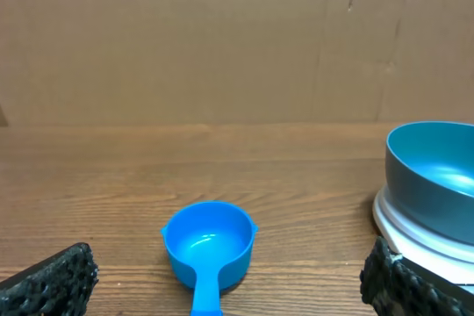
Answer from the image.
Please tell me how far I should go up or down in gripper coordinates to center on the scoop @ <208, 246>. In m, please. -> Down by 0.150 m
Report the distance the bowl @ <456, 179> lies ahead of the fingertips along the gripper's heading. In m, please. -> Around 0.231 m
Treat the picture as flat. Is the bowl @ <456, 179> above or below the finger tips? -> Above
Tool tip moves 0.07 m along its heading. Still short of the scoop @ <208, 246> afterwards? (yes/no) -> Yes
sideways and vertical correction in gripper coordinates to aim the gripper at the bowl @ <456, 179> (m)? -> Right by 0.274 m and down by 0.103 m
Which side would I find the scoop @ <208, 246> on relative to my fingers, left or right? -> Left
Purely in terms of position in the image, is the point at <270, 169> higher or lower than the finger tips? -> Higher
